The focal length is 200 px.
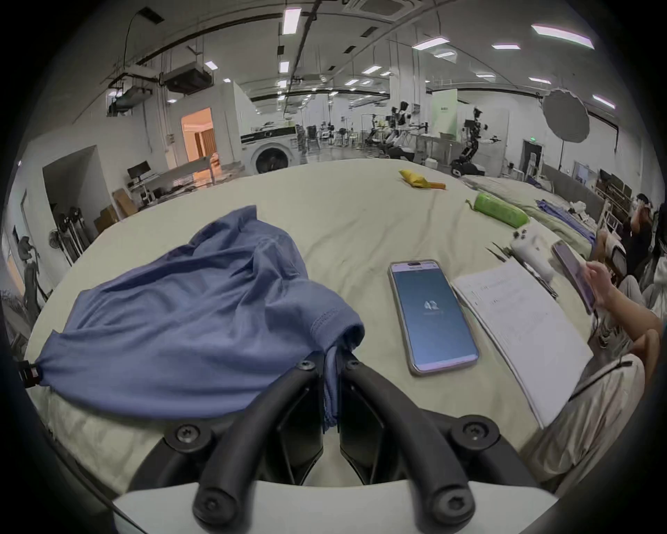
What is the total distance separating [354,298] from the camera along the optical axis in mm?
229

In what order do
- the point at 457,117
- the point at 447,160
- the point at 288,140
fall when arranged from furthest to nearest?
the point at 447,160
the point at 457,117
the point at 288,140

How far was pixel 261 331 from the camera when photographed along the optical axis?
209 millimetres

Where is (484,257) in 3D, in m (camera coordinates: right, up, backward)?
(0.249, 0.016, -0.264)

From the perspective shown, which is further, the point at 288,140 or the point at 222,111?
the point at 222,111

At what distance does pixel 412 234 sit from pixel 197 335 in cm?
36.4

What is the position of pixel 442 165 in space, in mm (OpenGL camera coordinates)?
(2757, 2603, -4109)

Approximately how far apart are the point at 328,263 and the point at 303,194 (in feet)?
1.057

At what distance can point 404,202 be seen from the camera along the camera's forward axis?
445 millimetres

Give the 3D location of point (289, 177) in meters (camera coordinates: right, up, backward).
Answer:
(-0.174, 0.351, -0.710)

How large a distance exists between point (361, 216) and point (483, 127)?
4.397 m

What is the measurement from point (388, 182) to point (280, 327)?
0.562 meters

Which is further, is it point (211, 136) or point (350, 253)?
point (211, 136)

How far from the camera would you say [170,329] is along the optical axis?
0.205 metres

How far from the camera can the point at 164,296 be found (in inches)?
10.07

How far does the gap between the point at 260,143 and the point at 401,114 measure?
12.757ft

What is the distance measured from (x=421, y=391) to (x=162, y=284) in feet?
1.403

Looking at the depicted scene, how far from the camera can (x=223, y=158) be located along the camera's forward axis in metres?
5.286

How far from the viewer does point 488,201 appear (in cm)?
38.7

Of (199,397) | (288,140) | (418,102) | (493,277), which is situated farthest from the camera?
(418,102)

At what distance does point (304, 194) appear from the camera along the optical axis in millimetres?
523

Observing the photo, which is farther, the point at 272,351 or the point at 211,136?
the point at 211,136

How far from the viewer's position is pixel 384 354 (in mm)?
172
